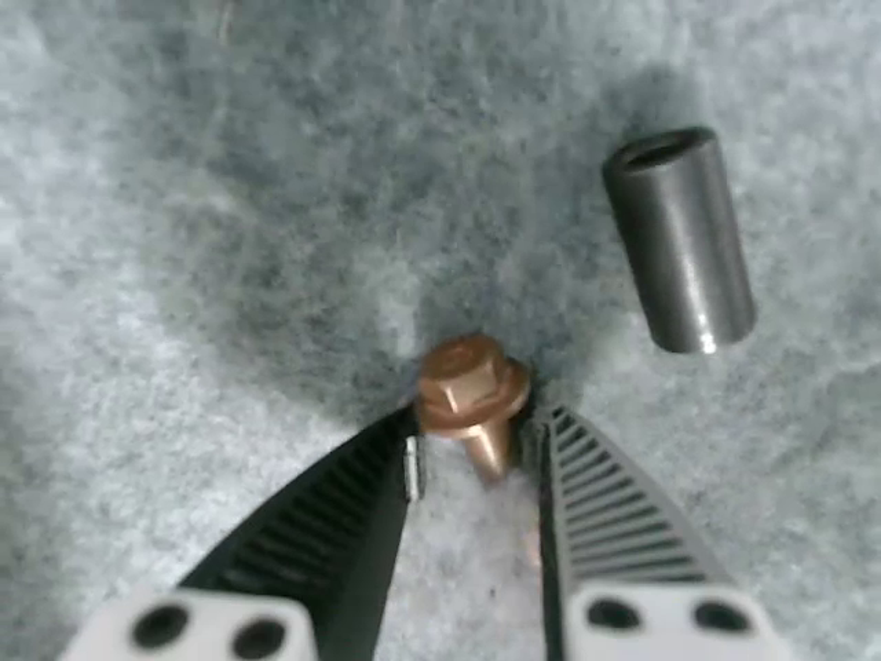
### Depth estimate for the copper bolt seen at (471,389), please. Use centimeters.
Depth: 10.8 cm.

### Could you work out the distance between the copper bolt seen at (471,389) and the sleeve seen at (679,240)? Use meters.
The distance is about 0.043 m.

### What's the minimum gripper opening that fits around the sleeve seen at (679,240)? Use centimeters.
I'd put it at 1.8 cm.

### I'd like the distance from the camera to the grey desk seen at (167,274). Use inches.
Estimated at 3.9 in.

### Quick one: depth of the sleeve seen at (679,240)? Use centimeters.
The depth is 10.4 cm.

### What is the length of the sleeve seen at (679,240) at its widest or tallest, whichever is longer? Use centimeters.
close to 4.0 cm

